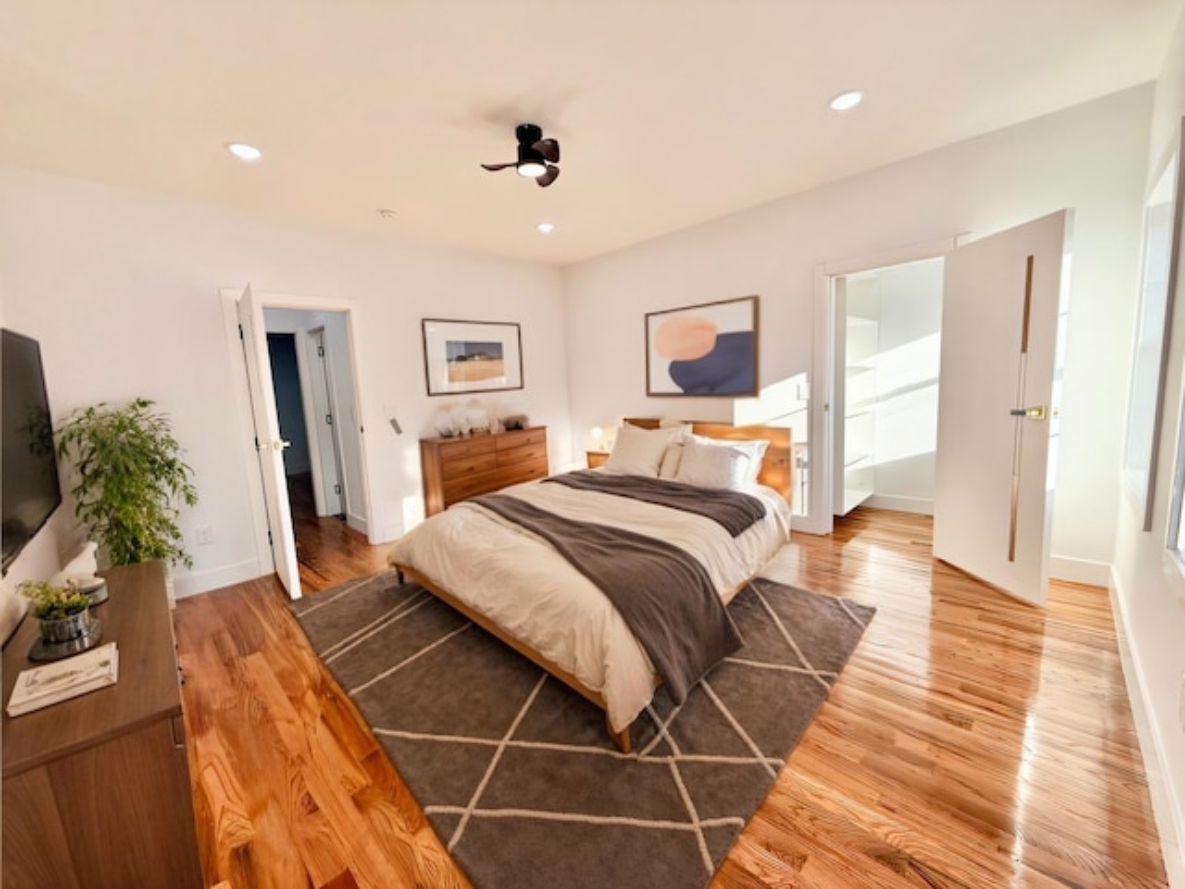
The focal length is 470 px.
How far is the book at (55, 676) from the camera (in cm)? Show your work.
Edges: (9, 698), (118, 662)
Real size: about 30.7 cm
Size in pixels = sqrt((118 - 9)^2 + (698 - 662)^2) = 115 px
Depth = focal length * real size / size in pixels = 470 * 30.7 / 115 = 125.5 cm
